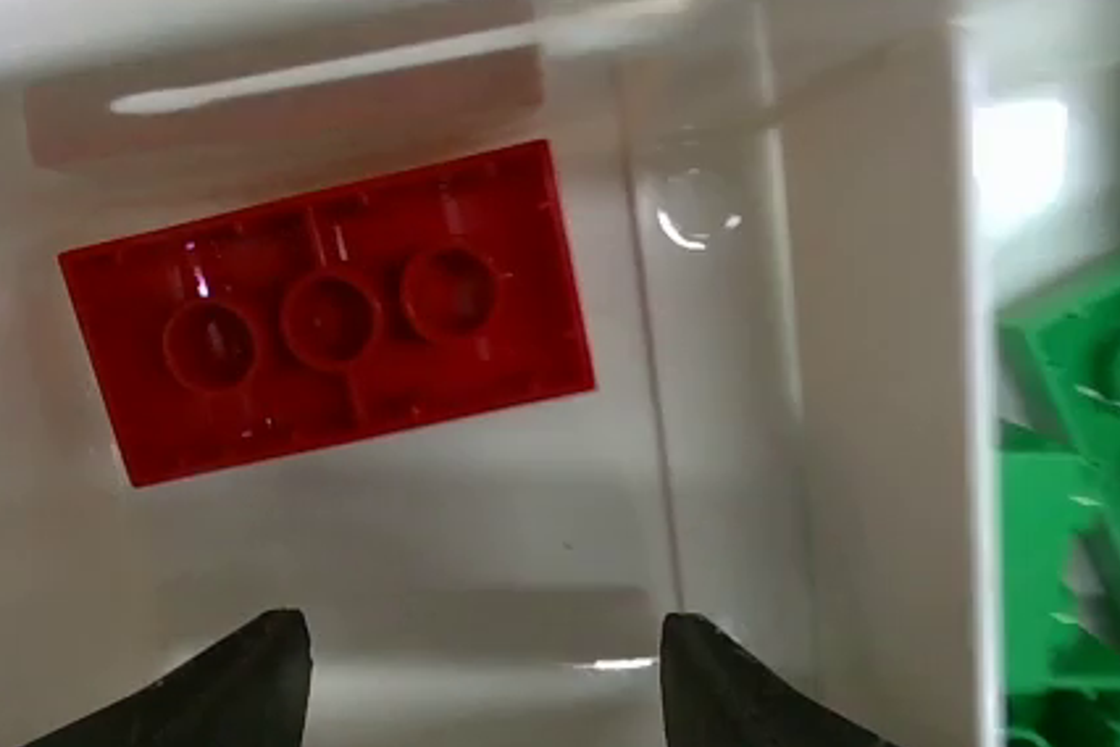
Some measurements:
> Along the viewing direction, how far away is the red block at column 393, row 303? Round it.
Around 5 inches.
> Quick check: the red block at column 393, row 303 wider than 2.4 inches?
no
